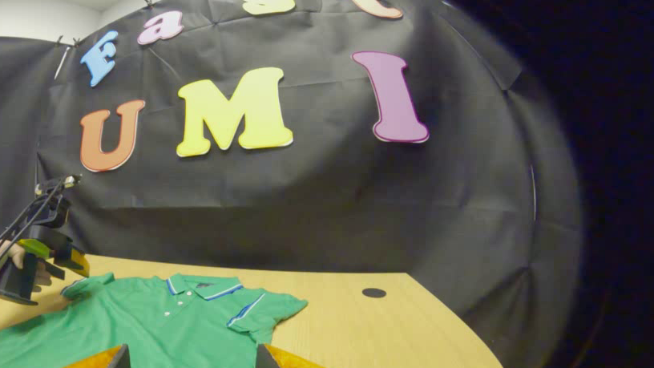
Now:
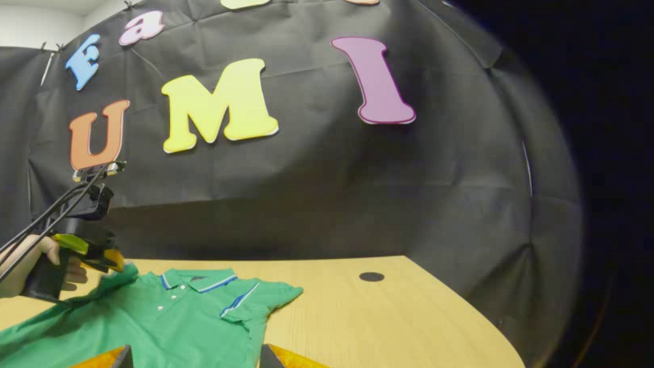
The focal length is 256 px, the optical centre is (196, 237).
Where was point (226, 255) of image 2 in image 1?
[231, 262]
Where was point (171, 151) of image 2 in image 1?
[184, 156]
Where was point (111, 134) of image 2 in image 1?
[123, 133]
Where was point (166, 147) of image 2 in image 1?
[179, 151]
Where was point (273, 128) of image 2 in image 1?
[288, 139]
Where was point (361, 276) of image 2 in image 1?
[364, 291]
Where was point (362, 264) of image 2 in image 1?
[366, 279]
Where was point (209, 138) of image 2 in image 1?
[223, 145]
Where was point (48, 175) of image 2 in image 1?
[56, 170]
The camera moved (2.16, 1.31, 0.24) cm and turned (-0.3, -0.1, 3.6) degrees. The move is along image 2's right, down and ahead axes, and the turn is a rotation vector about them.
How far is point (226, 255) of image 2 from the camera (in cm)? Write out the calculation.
Same point in image 1: (231, 262)
Lens distortion: small
With the camera's turn undone = (231, 262) rotated by (0.3, 0.1, -3.6) degrees = (233, 258)
Disparity in x = 233 - 226 = 7 px, too small to triangulate
Depth ≈ 72.0 cm
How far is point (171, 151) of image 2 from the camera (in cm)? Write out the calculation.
Same point in image 1: (184, 156)
Lens distortion: too large to triangulate
Depth ≈ 73.1 cm
